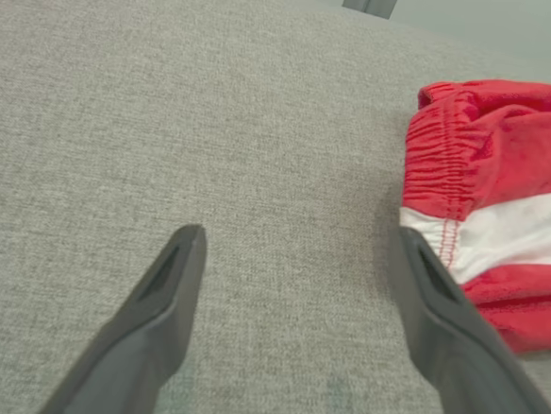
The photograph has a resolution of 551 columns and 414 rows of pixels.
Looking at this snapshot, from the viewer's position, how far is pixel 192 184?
0.585 feet

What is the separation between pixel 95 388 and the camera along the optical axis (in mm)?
66

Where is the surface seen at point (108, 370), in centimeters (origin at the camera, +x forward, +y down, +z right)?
(6.8, 2.4, -2.5)

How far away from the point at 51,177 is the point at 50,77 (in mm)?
62

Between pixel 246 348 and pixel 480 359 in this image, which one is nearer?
pixel 480 359

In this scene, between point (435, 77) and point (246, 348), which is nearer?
point (246, 348)

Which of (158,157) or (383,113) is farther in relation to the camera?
(383,113)

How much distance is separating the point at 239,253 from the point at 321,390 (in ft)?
0.175

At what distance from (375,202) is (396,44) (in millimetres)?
183

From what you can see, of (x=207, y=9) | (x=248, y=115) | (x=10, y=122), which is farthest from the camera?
(x=207, y=9)

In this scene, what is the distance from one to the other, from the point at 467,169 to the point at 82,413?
0.128m

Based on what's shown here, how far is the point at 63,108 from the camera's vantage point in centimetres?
19.1

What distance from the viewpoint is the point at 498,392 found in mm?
65

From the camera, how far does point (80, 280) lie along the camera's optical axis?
0.468ft

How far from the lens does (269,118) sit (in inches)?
8.62

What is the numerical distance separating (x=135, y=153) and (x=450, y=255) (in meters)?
0.122

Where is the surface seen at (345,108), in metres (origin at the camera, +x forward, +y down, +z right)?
(0.242, -0.052, 0.037)

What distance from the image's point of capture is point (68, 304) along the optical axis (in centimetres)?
13.7

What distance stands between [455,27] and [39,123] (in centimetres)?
67.1

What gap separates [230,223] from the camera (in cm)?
17.1

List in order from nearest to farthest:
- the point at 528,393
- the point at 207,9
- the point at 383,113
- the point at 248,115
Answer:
the point at 528,393 < the point at 248,115 < the point at 383,113 < the point at 207,9

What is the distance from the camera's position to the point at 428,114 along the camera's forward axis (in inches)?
6.33

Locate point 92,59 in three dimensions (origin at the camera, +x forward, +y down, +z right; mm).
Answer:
(219, -70, -86)
